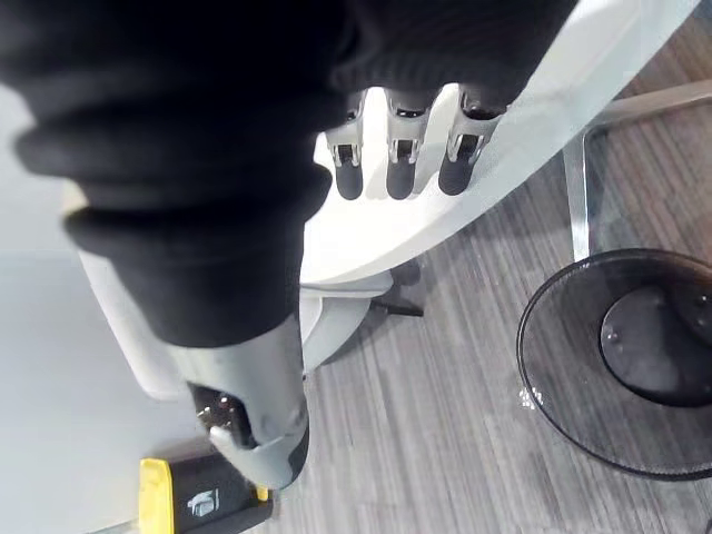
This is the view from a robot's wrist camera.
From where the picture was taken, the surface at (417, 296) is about thirty-three inches away.
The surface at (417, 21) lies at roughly two inches from the camera.
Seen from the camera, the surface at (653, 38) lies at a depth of four inches.
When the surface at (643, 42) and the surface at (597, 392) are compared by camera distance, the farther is the surface at (597, 392).
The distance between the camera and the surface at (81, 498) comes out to forty-nine inches.
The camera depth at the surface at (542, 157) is five inches.
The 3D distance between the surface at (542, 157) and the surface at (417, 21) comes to four inches.
